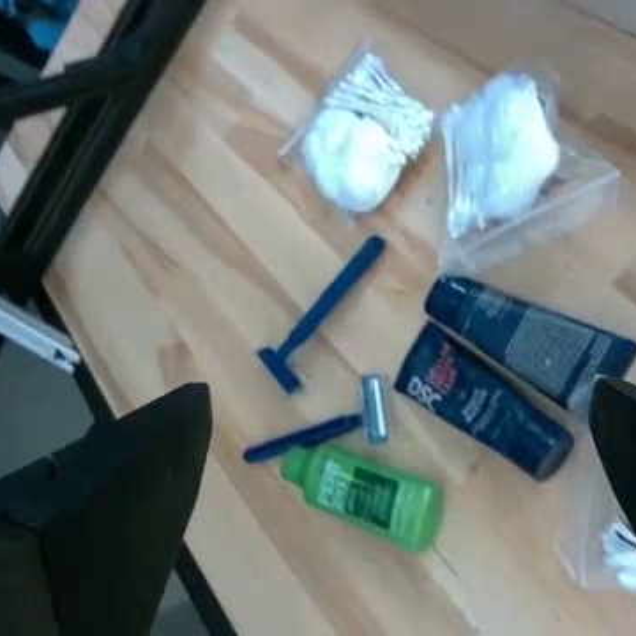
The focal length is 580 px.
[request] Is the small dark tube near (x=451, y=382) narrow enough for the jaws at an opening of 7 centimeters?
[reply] yes
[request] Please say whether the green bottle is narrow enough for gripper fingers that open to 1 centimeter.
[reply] no
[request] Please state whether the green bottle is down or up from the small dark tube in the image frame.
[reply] down
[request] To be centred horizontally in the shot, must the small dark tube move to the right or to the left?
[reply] left
